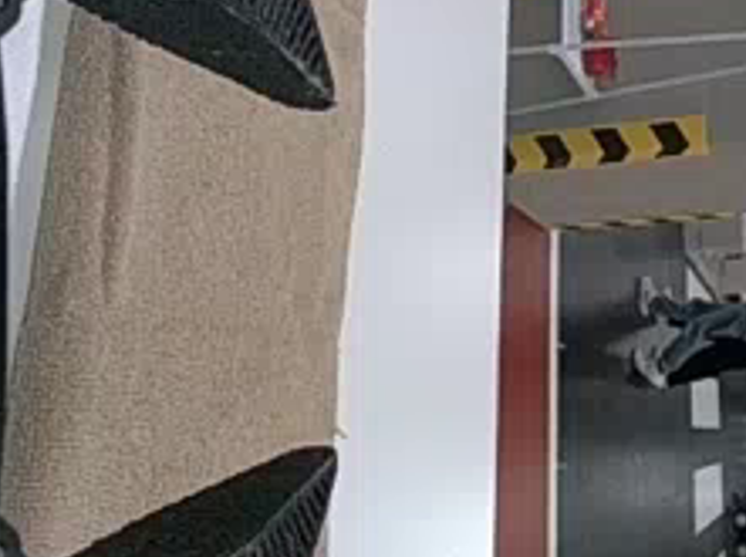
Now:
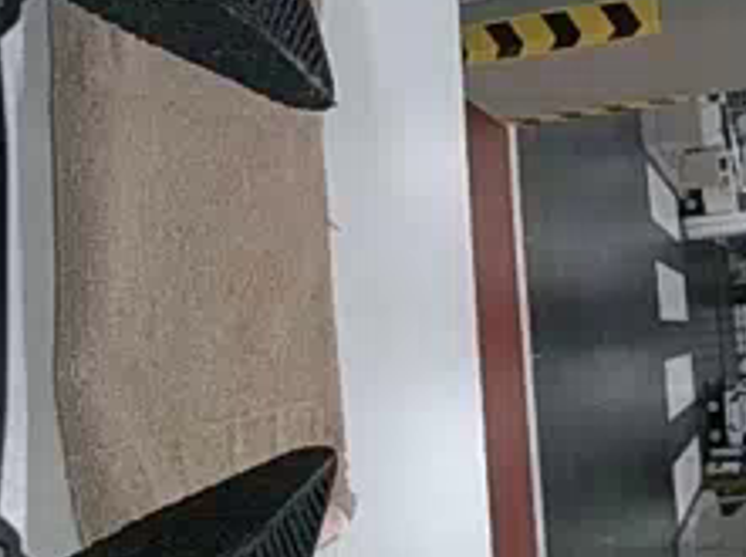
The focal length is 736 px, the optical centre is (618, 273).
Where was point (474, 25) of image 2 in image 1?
[523, 135]
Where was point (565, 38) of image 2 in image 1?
[613, 154]
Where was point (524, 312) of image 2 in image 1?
[553, 417]
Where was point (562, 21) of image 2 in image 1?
[611, 138]
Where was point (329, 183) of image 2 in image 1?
[340, 380]
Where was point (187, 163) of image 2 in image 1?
[176, 394]
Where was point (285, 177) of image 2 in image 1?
[289, 387]
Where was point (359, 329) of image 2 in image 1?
[357, 538]
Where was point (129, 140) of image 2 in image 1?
[111, 381]
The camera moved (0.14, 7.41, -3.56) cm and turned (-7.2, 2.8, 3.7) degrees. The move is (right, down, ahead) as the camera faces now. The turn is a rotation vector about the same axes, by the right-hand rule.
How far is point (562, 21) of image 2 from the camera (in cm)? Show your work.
Match in image 1: (611, 138)
Lens distortion: small
Without the rotation = (611, 138) rotated by (7.2, -2.8, -3.7) degrees = (562, 41)
Disparity in y = 41 − 21 = 20 px
Pixels from centre = 41 − 273 = -232 px
Depth = (focal length × move down − pixels from centre × move ahead) / disparity = (736 × 7.41 − (-232) × (-3.56)) / 20 = (5453.76 − 825.92) / 20 = 4627.84 / 20 = 231.4 cm
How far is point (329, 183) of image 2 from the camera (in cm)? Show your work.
Match in image 1: (340, 380)
Lens distortion: small
Without the rotation = (340, 380) rotated by (7.2, -2.8, -3.7) degrees = (306, 307)
Disparity in y = 307 − 183 = 124 px
Pixels from centre = 307 − 273 = 34 px
Depth = (focal length × move down − pixels from centre × move ahead) / disparity = (736 × 7.41 − 34 × (-3.56)) / 124 = (5453.76 − (-121.04)) / 124 = 5574.8 / 124 = 45.0 cm
